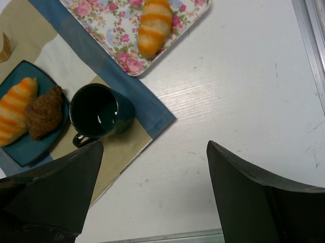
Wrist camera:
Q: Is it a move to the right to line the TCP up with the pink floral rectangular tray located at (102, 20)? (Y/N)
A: N.
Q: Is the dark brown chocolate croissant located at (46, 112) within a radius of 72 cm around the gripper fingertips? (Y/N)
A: Y.
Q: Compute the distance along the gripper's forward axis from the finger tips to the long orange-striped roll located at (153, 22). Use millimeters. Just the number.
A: 287
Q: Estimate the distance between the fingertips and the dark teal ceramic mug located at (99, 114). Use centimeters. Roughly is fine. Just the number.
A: 28
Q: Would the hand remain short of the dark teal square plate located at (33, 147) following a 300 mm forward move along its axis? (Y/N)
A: N.
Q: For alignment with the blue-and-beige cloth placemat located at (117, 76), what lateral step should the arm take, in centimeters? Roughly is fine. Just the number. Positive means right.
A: -9
